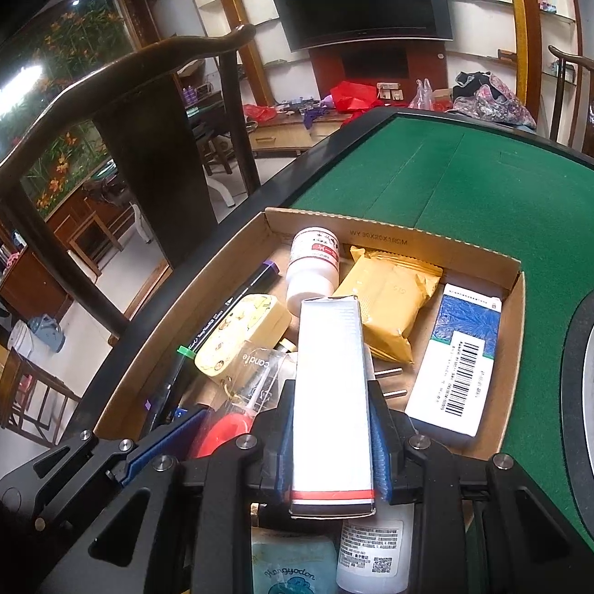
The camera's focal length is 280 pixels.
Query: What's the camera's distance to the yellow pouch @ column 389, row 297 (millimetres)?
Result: 156
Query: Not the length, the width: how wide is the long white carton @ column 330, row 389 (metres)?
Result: 0.026
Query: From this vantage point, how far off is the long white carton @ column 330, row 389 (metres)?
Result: 0.100
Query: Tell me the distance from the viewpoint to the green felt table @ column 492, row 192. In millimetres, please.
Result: 244
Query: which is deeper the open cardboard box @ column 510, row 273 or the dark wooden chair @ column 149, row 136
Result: dark wooden chair
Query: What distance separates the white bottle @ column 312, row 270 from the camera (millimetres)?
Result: 170
